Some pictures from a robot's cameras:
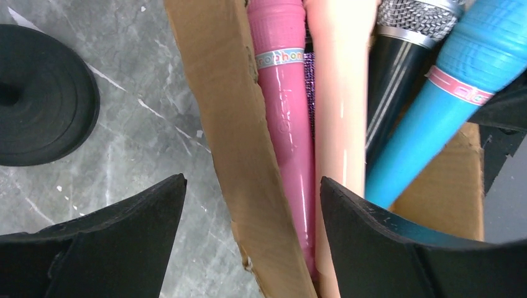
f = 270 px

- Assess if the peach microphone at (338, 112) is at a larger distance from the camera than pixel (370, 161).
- No
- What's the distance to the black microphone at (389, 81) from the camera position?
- ~17.9 cm
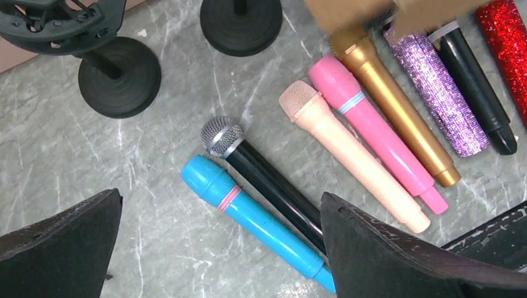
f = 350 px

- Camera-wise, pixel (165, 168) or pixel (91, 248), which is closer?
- Pixel (91, 248)
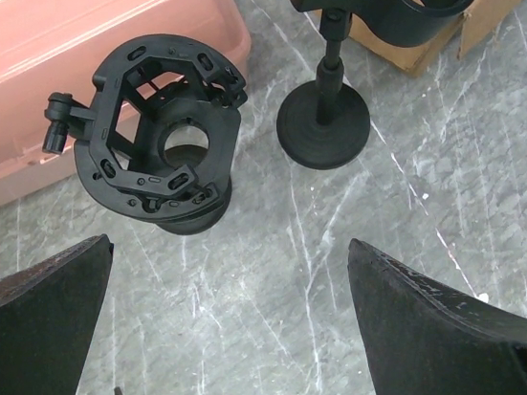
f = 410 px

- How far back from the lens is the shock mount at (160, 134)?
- ~25.9 cm
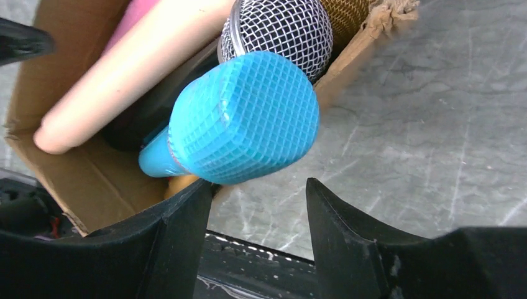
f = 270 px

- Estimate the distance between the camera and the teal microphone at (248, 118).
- ~9.3 cm
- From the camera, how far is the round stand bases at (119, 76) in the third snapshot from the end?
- ~43.8 cm
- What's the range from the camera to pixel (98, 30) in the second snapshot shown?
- ~20.4 cm
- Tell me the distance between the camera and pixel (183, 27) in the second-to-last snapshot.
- ~35.0 cm
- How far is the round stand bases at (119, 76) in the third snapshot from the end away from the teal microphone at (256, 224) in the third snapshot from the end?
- ~25.7 cm
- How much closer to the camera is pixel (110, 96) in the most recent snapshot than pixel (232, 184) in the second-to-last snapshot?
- 31.9 cm
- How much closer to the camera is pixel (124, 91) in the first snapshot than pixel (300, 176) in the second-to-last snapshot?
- 25.6 cm
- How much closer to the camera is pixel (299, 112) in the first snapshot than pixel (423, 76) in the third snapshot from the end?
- 25.9 cm
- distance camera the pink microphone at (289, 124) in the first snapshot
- ~17.8 cm
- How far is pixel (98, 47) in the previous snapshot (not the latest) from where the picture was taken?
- ~33.2 cm
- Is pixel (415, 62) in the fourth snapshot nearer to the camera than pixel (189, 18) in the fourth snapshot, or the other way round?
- Pixel (189, 18) in the fourth snapshot
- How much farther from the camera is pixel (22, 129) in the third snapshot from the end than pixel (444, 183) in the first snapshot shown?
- 22.8 cm
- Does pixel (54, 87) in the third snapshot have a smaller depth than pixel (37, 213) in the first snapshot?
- No
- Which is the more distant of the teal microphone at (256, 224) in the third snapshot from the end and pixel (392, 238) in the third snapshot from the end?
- The teal microphone at (256, 224) in the third snapshot from the end
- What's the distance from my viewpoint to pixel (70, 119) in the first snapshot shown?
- ~21.6 cm
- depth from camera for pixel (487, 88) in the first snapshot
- ~15.6 cm
